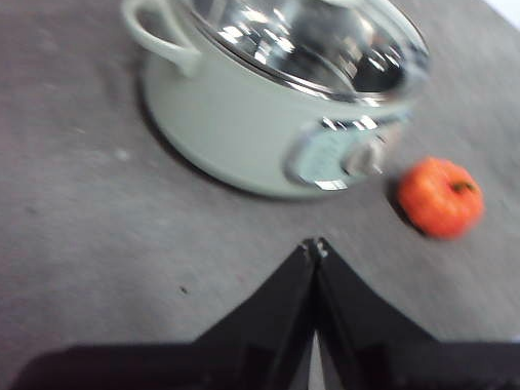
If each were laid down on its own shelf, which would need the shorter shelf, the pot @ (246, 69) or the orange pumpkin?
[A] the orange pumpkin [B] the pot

[A]

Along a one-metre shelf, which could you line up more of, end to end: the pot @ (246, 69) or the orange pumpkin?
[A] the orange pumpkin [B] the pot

[A]

